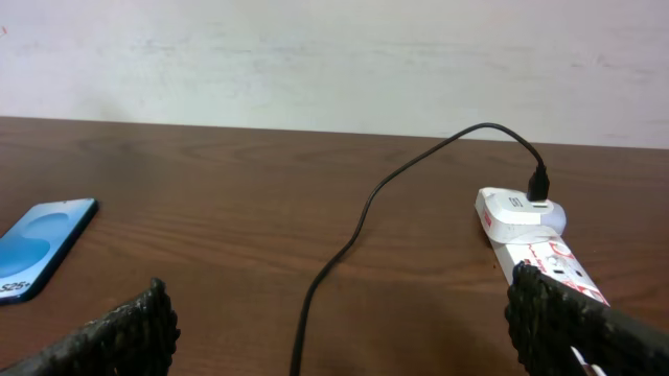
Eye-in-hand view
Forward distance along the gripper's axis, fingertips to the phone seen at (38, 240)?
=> 227 millimeters
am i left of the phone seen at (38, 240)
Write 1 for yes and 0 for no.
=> 0
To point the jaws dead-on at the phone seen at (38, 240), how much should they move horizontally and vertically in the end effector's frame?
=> left: 314 millimeters / down: 130 millimeters
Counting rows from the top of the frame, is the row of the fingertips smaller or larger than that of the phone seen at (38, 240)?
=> larger
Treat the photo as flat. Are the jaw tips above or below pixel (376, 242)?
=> below
